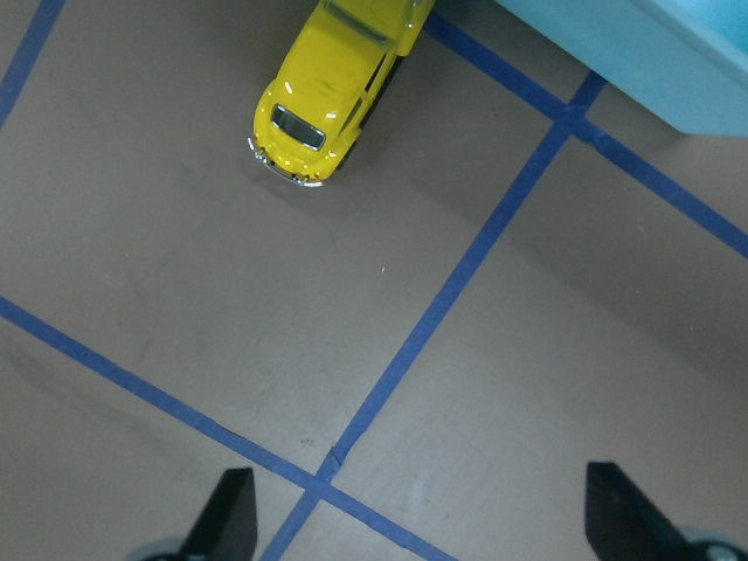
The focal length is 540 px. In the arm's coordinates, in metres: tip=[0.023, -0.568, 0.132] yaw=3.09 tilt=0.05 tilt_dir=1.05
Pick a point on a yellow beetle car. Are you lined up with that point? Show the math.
Yellow beetle car: at (344, 57)
Spot straight below the gripper: (405, 353)
Offset right in the picture: about -0.026 m
Offset up in the picture: about 0.142 m
Picture right, in the arm's axes = (cos(yaw), sin(yaw)) = (cos(3.09), sin(3.09)) = (-0.999, 0.052)
Picture up, in the arm's axes = (-sin(yaw), cos(yaw)) = (-0.052, -0.999)
Move = offset right * picture right + offset up * picture up = -0.026 * (-0.999, 0.052) + 0.142 * (-0.052, -0.999) = (0.019, -0.143) m
Goal = tip + move = (0.023, -0.568) + (0.019, -0.143) = (0.042, -0.711) m
Distance to move = sqrt(0.019^2 + (-0.143)^2) = 0.144 m
Lined up (within 0.02 m)? 0.144 >= 0.02, so no
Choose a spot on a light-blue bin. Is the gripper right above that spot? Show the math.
Light-blue bin: at (673, 53)
Spot straight below the gripper: (405, 353)
Offset right in the picture: about 0.095 m
Offset up in the picture: about 0.133 m
Picture right, in the arm's axes = (cos(yaw), sin(yaw)) = (cos(3.09), sin(3.09)) = (-0.999, 0.052)
Picture up, in the arm's axes = (-sin(yaw), cos(yaw)) = (-0.052, -0.999)
Move = offset right * picture right + offset up * picture up = 0.095 * (-0.999, 0.052) + 0.133 * (-0.052, -0.999) = (-0.102, -0.128) m
Goal = tip + move = (0.023, -0.568) + (-0.102, -0.128) = (-0.079, -0.696) m
Distance to move = sqrt((-0.102)^2 + (-0.128)^2) = 0.164 m
Lined up (within 0.02 m)? 0.164 >= 0.02, so no
